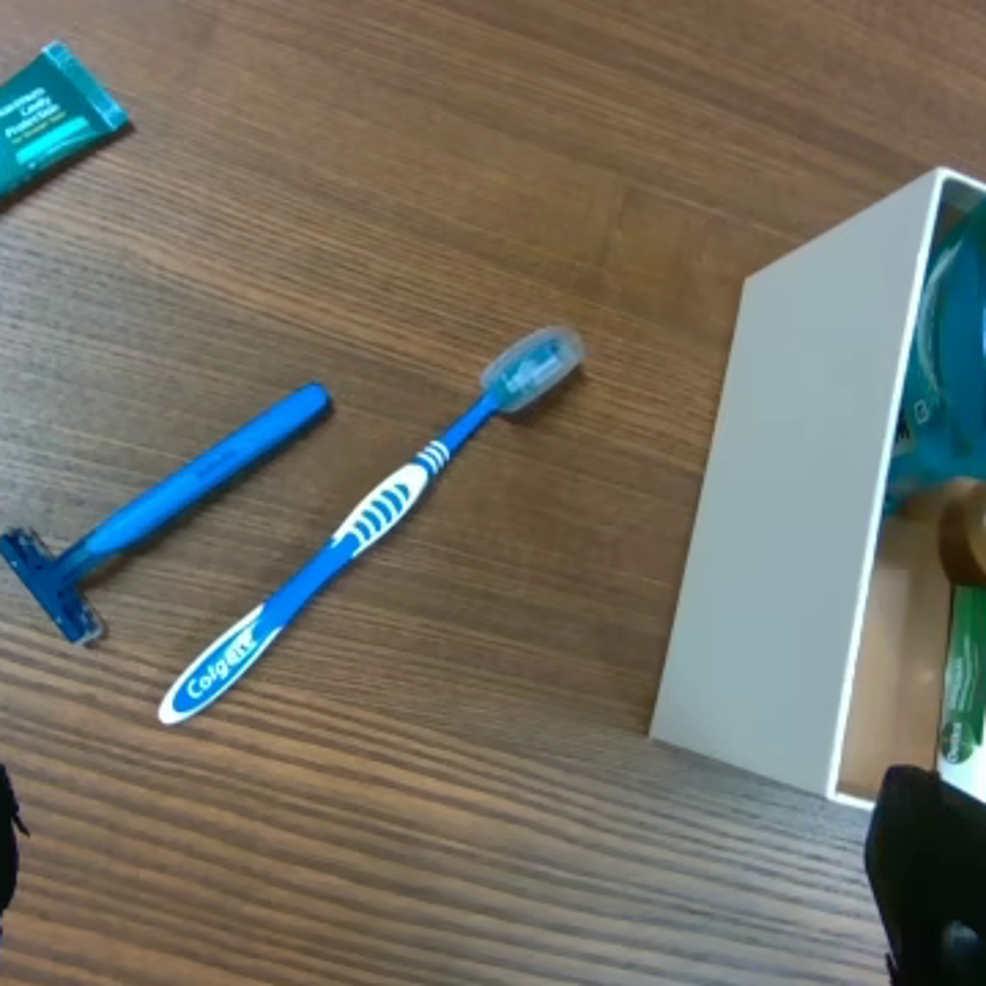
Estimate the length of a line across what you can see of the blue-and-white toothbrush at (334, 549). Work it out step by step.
Real size: about 18.5 cm
Opposite edges: (160, 711), (570, 331)
Size in the image = sqrt((570 - 160)^2 + (711 - 331)^2) = 559 px
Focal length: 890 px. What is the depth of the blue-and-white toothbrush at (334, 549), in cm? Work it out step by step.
Distance from the camera = focal length * real size / size in the image = 890 * 18.5 / 559 = 29.5 cm
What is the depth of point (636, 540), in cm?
33.2
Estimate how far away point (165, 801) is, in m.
0.282
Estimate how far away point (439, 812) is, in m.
0.303
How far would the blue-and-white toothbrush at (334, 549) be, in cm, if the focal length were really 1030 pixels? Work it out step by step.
Distance from the camera = focal length * real size / size in the image = 1030 * 18.5 / 559 = 34.1 cm
